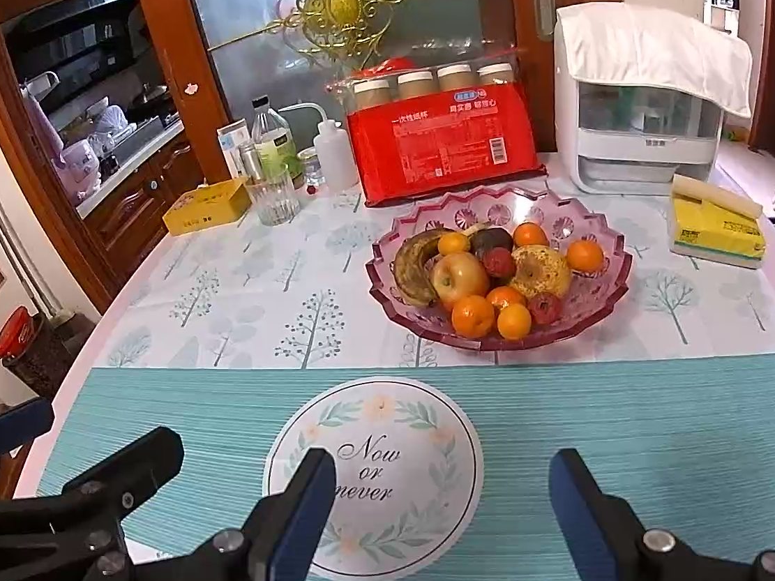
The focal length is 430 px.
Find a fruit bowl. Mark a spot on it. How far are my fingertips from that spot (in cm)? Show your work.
Where the fingertips would meet: at (445, 461), depth: about 12.9 cm
Fruit bowl: at (566, 221), depth: about 48.7 cm
Ahead = object depth - fingertip depth = 48.7 - 12.9 = 35.8 cm
Right of the fingertips: about 14.9 cm
Down from the fingertips: about -18.5 cm
Distance = sqrt(ahead^2 + right^2 + down^2) = sqrt(35.8^2 + 14.9^2 + (-18.5)^2) = 43.0 cm
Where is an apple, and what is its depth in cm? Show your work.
Pixel: (457, 277)
Edges: (433, 289), (482, 267)
Apparent size = sqrt((482 - 433)^2 + (289 - 267)^2) = 54 px
True size: about 5.4 cm
Depth = focal length * true size / apparent size = 430 * 5.4 / 54 = 43.0 cm
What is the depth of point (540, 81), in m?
0.64
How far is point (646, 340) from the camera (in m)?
0.42
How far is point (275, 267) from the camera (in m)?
0.59
